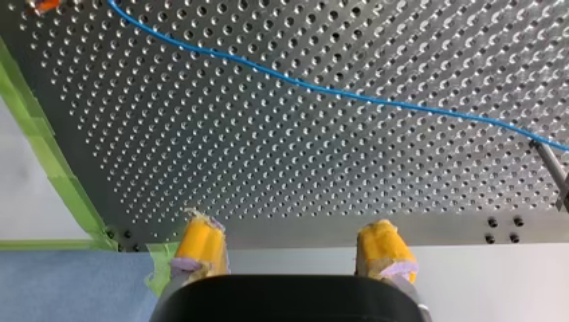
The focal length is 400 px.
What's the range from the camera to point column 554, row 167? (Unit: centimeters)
39.1 centimeters.
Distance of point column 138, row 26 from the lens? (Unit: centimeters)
Depth: 38.8 centimeters.
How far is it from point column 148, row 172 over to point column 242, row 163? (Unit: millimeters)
approx 127 millimeters
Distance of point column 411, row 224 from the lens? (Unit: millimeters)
Depth: 521 millimeters.
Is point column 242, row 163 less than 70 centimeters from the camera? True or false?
true
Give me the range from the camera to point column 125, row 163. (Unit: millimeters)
Roughly 512 millimeters from the viewpoint.
